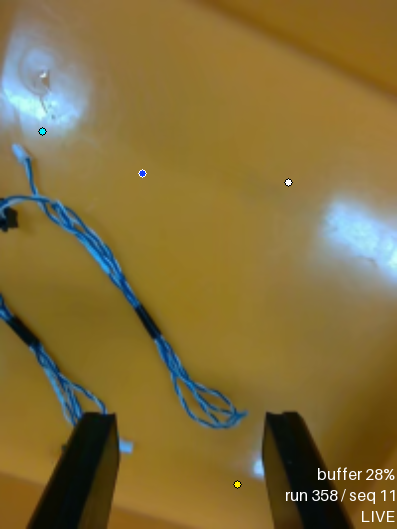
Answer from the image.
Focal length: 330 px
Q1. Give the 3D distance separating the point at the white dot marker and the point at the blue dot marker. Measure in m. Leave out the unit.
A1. 0.071

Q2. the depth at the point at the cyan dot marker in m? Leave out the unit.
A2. 0.149

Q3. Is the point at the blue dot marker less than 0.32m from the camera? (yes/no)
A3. Yes.

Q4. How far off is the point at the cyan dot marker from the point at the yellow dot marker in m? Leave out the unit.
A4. 0.222

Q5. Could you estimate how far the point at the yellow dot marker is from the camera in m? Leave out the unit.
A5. 0.196

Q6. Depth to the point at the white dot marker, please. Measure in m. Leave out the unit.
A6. 0.159

